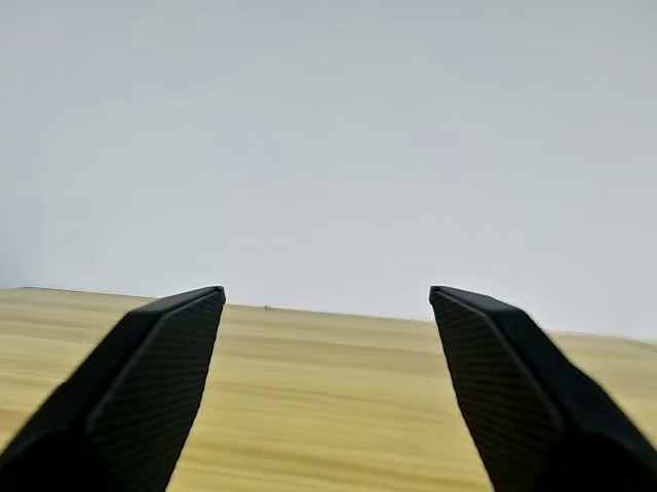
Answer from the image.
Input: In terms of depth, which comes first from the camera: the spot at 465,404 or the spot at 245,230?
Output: The spot at 465,404, it seems.
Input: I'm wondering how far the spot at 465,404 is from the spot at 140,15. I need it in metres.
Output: 0.860 m
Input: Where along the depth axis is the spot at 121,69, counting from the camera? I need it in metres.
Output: I'd estimate 0.642 m.
